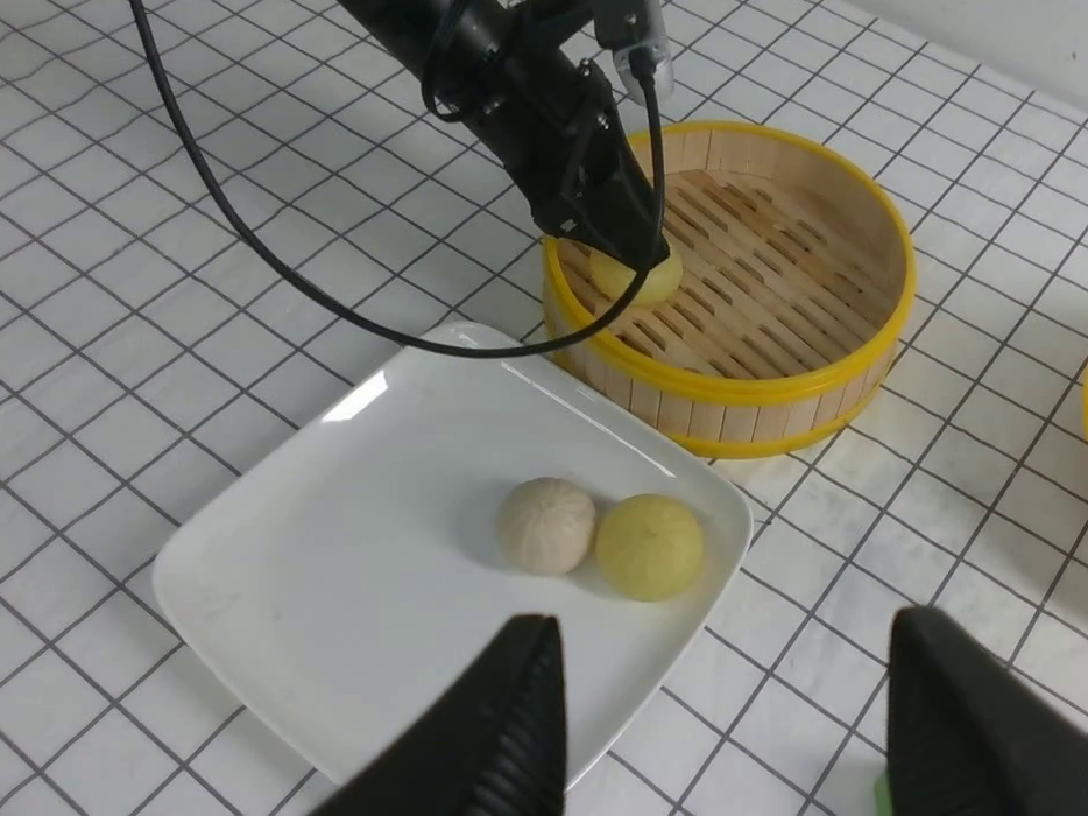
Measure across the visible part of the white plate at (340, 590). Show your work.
Real size ≈ 24.1 cm
Edges: (301, 751), (594, 392)
Apparent size = √((594 - 301)² + (751 - 392)²) = 463 px
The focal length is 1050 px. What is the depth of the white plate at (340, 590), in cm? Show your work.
Distance from the camera = focal length · real size / apparent size = 1050 · 24.1 / 463 = 54.7 cm
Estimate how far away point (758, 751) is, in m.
0.51
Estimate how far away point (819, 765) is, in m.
0.51
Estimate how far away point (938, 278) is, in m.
0.72
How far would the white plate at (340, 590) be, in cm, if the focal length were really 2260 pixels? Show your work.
Distance from the camera = focal length · real size / apparent size = 2260 · 24.1 / 463 = 117.6 cm
